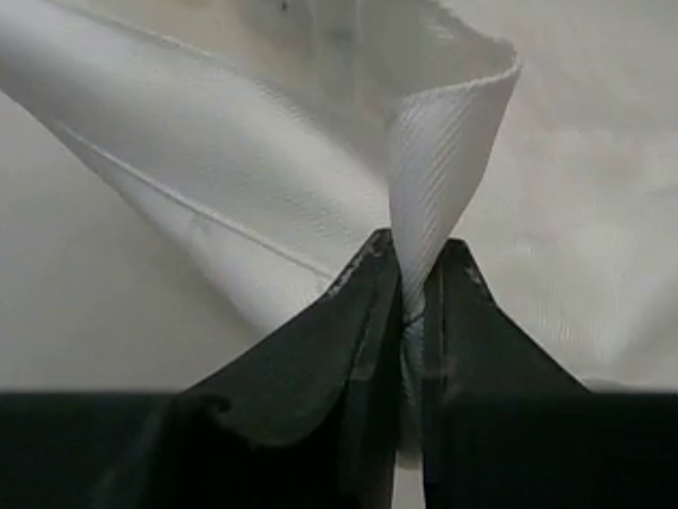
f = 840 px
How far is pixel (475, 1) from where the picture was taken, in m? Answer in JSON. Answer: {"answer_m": 0.581}
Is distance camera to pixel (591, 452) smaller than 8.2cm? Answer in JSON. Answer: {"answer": true}
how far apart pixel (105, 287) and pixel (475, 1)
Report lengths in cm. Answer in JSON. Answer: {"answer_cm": 32.0}
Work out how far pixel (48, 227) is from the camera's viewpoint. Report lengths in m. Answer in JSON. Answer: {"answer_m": 0.605}
